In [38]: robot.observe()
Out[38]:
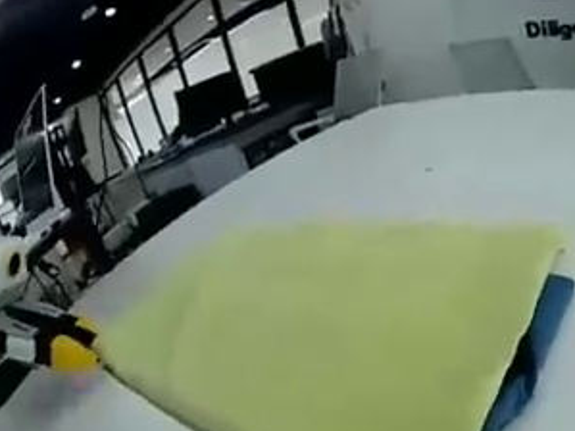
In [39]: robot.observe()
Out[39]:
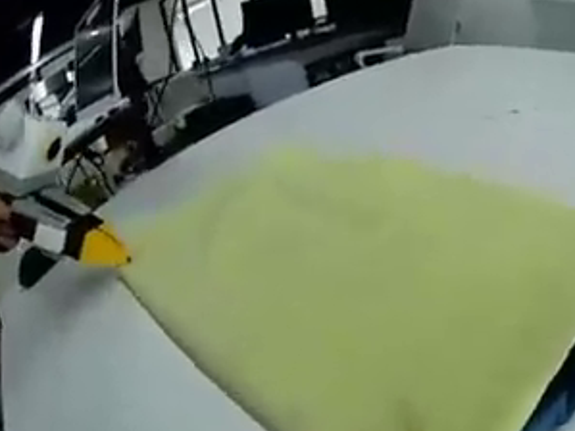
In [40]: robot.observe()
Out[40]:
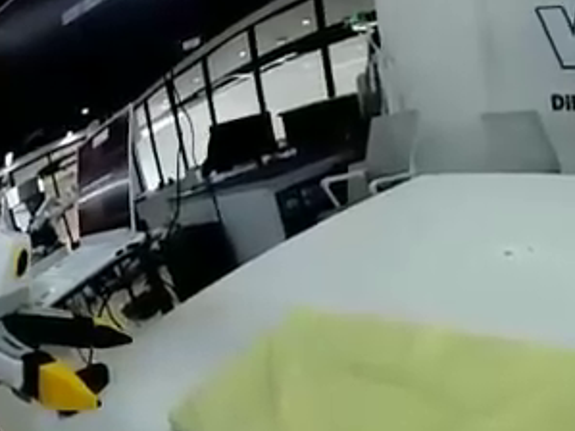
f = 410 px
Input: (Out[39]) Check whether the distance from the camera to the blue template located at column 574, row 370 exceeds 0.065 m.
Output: yes
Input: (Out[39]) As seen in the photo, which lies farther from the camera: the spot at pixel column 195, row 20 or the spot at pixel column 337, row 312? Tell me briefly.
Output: The spot at pixel column 195, row 20 is further.
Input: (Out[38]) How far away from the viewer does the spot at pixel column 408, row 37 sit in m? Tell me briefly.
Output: 2.35 m, roughly.
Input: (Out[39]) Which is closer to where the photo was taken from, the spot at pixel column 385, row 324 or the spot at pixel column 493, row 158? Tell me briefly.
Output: The nearer one is the spot at pixel column 385, row 324.
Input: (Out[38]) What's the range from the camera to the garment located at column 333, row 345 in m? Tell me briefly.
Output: Approximately 0.22 m.
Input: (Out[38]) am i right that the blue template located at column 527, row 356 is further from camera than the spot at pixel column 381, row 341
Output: no
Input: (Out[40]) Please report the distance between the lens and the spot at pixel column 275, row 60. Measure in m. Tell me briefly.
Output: 4.23 m, roughly.
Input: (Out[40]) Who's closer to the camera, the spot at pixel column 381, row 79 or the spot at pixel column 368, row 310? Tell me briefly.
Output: Pretty sure it's the spot at pixel column 368, row 310.
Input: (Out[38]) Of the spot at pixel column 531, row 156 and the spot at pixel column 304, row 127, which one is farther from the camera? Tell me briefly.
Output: The spot at pixel column 304, row 127, I'd say.
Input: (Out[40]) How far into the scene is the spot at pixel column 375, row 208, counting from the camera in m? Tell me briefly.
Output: Estimated at 0.94 m.
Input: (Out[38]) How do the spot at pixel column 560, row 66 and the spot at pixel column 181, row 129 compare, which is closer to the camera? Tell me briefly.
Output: The spot at pixel column 560, row 66.
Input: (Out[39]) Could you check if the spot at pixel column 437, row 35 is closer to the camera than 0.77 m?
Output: no
